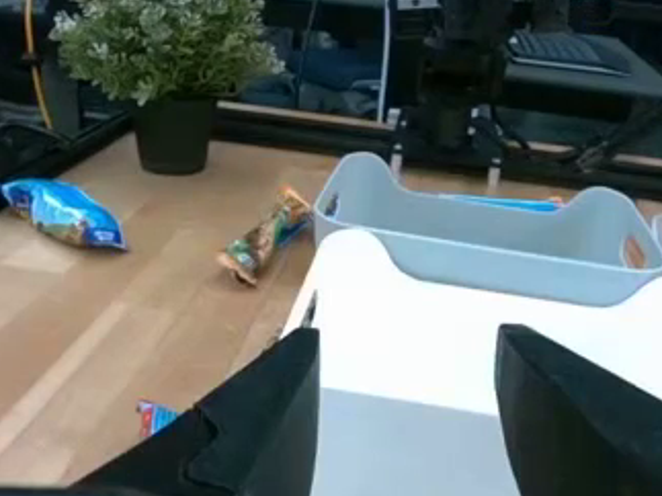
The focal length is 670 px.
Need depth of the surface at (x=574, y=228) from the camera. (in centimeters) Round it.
48cm.
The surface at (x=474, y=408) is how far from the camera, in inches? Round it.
9in.
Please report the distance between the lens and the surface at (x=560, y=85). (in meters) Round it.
1.01m.
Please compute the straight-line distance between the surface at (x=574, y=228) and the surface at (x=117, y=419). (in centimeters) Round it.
33cm.
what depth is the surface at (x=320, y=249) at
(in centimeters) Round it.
34cm.
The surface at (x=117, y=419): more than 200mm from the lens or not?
Yep.
